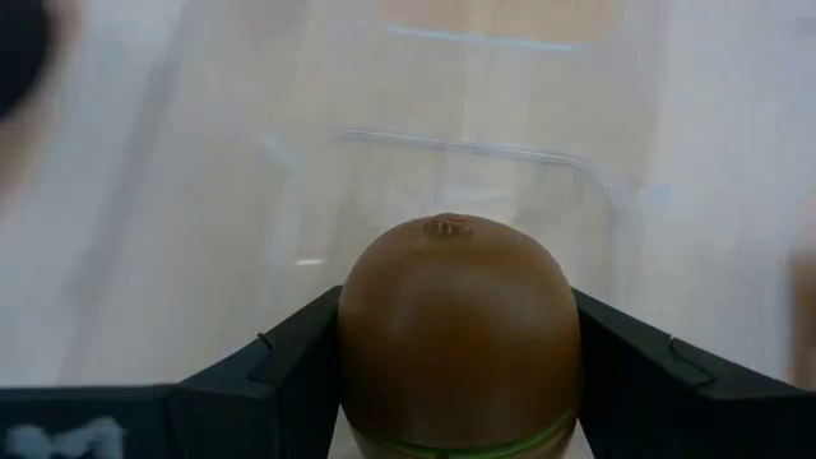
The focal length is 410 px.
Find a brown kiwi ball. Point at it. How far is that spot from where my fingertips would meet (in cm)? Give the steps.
Where the fingertips would meet: at (450, 301), depth ≈ 10.9 cm
Brown kiwi ball: at (460, 335), depth ≈ 6.9 cm
Forward = object depth - fingertip depth = 6.9 - 10.9 = -4.0 cm
Right of the fingertips ≈ -0.2 cm
Down from the fingertips ≈ -0.1 cm
Straight-line distance = √(forward² + right² + down²) = √((-4.0)² + (-0.2)² + (-0.1)²) = 4.0 cm
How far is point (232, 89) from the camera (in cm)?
16.3
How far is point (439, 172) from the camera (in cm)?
15.2
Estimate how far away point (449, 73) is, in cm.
16.1
